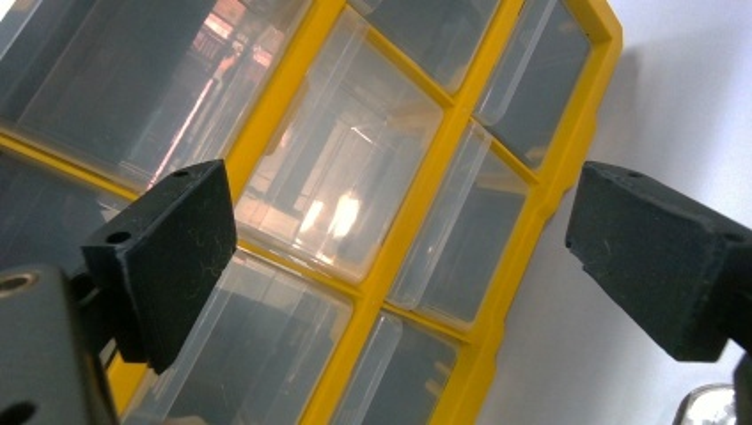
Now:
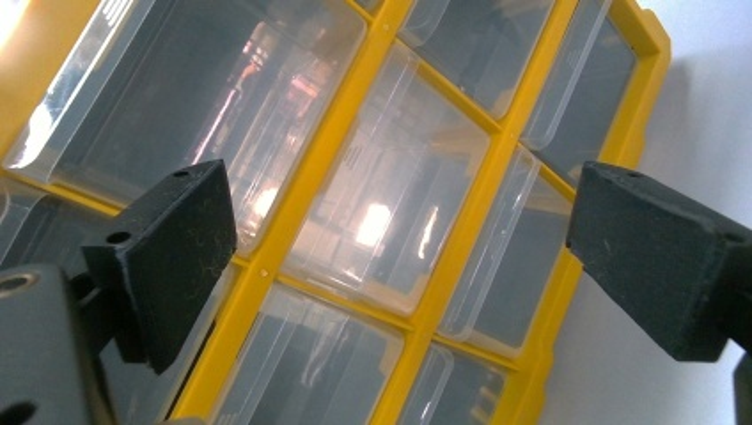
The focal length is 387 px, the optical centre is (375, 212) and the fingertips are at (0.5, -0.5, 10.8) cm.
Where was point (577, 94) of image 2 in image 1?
[529, 73]
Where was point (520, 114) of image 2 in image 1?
[473, 89]
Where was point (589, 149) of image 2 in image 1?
[543, 130]
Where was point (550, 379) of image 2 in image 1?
[501, 352]
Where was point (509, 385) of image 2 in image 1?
[460, 357]
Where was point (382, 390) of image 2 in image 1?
[329, 356]
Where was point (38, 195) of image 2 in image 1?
out of view
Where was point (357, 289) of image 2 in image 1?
[306, 255]
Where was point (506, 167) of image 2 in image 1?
[458, 141]
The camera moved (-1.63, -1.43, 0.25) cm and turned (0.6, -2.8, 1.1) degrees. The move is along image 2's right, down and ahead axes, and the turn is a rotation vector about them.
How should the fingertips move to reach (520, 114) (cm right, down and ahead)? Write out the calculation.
Same point in image 1: (473, 89)
Lens distortion: small
Without the rotation = (473, 89) rotated by (-0.6, 2.8, -1.1) degrees = (491, 90)
Parallax in x = 491 - 520 = -29 px
Pixels from centre = 491 - 375 = 116 px
Depth = (focal length · move right - pixels from centre · move ahead) / parallax = (387 · (-1.63) - 116 · 0.25) / (-29) = (-630.81 - 29) / (-29) = -659.81 / (-29) = 22.8 cm
Right of the camera = (x - centre x) · depth / focal length = (520 - 375) · 22.8 / 387 = 8.5 cm
Down from the camera = (y - centre y) · depth / focal length = (114 - 212) · 22.8 / 387 = -5.8 cm
Offset = (right, down, depth) - fingertips = (8.5, -5.8, 22.8) - (0.5, -0.5, 10.8) = (8.0, -5.3, 12.0) cm
Would closing now pinch that exact spot? no
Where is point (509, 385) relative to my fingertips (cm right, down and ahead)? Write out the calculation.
Same point in image 1: (460, 357)
Lens distortion: small
Without the rotation = (460, 357) rotated by (-0.6, 2.8, -1.1) degrees = (483, 362)
Parallax in x = 483 - 509 = -26 px
Pixels from centre = 483 - 375 = 108 px
Depth = (focal length · move right - pixels from centre · move ahead) / parallax = (387 · (-1.63) - 108 · 0.25) / (-26) = (-630.81 - 27) / (-26) = -657.81 / (-26) = 25.3 cm
Right of the camera ≈ 8.9 cm
Down from the camera ≈ 11.4 cm
Offset = (right, down, depth) - fingertips = (8.9, 11.4, 25.3) - (0.5, -0.5, 10.8) = (8.4, 11.9, 14.5) cm
Would closing now pinch that exact spot? no
